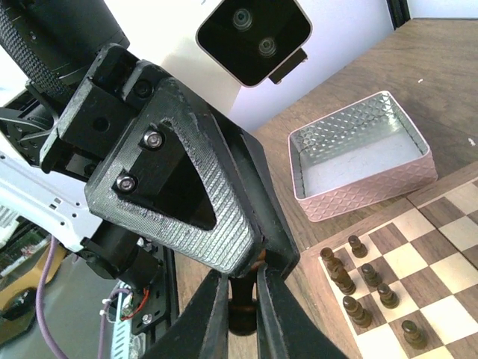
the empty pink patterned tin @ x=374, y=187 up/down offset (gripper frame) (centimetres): 9.1 down
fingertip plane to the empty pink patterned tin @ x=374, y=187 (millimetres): 256
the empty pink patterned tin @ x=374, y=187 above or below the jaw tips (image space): above
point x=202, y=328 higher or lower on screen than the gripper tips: lower
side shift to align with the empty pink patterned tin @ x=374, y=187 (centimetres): 16.7 to the right
